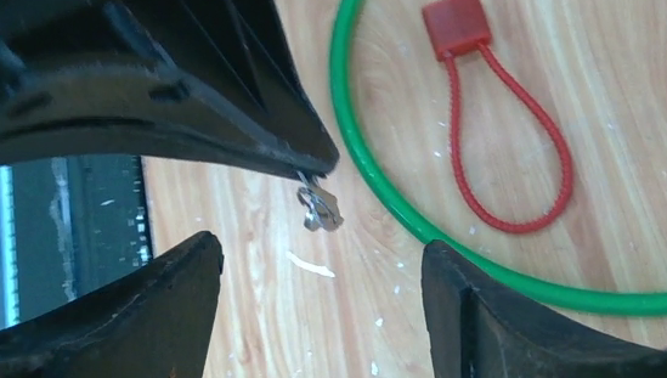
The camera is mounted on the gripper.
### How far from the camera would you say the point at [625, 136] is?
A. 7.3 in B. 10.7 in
B

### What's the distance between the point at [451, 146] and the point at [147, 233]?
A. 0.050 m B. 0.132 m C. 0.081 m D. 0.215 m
D

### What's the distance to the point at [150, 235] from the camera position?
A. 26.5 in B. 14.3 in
B

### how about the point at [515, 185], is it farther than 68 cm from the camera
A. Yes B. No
B

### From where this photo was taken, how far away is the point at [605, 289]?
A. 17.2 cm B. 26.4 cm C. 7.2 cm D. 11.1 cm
B

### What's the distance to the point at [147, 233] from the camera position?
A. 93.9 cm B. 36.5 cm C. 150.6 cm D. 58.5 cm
B

